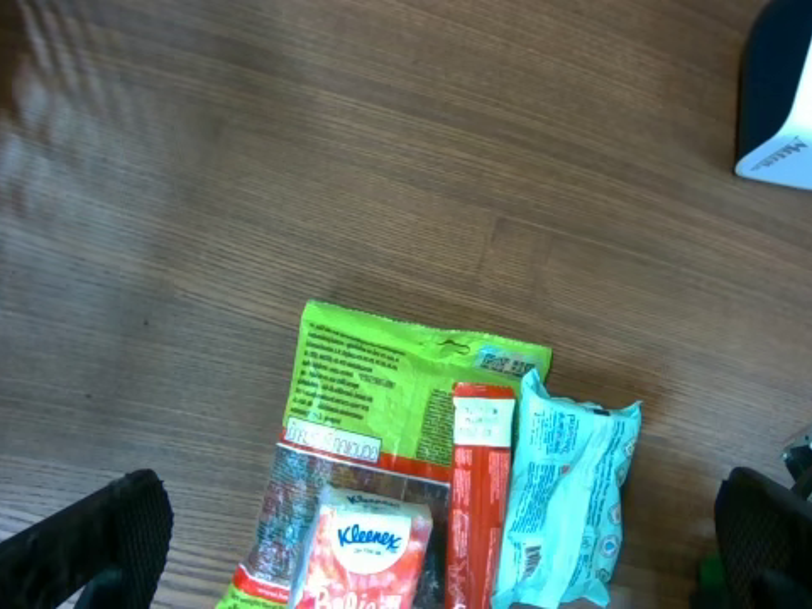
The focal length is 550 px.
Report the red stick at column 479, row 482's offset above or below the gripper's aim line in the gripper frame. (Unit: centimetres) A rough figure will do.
13 down
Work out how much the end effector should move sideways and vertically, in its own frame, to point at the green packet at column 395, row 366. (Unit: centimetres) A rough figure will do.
3 to the left; 8 down
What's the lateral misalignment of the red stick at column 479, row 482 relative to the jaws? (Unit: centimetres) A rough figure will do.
2 to the right
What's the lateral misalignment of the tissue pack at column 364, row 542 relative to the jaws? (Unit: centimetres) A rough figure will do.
4 to the left
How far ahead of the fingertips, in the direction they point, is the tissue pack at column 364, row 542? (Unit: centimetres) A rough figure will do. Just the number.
10
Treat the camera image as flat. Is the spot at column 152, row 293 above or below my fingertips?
above
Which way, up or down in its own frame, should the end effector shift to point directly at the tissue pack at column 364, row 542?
down
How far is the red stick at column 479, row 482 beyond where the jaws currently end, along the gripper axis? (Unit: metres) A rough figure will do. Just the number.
0.14
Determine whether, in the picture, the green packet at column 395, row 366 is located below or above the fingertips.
above
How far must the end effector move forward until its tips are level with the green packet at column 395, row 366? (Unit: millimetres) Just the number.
174
